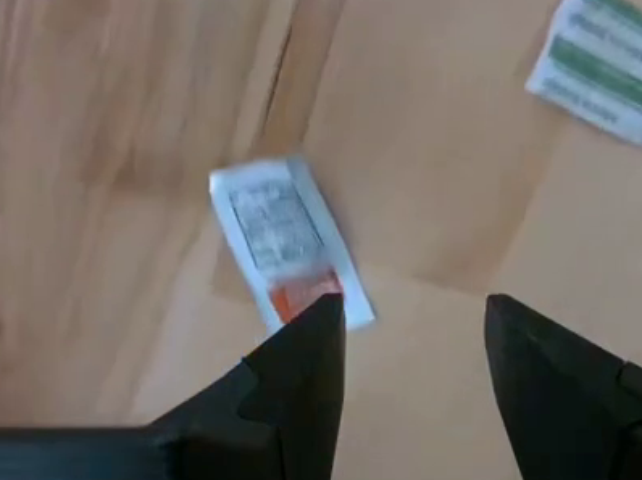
How far should the end effector advance along its axis to be level with the single small white packet @ (284, 240) in inches?
Answer: approx. 2.0 in
